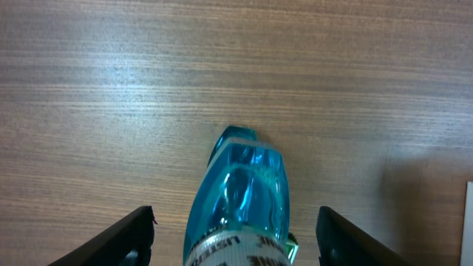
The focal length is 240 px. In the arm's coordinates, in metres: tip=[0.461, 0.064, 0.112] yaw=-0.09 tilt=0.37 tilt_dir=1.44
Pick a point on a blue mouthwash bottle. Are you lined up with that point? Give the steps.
Blue mouthwash bottle: pixel (237, 231)
Spot straight below the gripper: (234, 218)
Gap right in the picture: about 0.001 m
Gap up in the picture: about 0.006 m, ignoring height (the point only appears below the landing spot because of the viewpoint)
Picture right, in the arm's axes = (cos(yaw), sin(yaw)) = (cos(-0.09), sin(-0.09)) = (0.996, -0.090)
Picture up, in the arm's axes = (-sin(yaw), cos(yaw)) = (0.090, 0.996)
Move = gap right * picture right + gap up * picture up = 0.001 * (0.996, -0.090) + 0.006 * (0.090, 0.996) = (0.002, 0.006) m
Target = tip + move = (0.461, 0.064) + (0.002, 0.006) = (0.463, 0.070) m
Distance to move = sqrt(0.002^2 + 0.006^2) = 0.006 m
Lined up (within 0.02 m)? 0.006 < 0.02, so yes
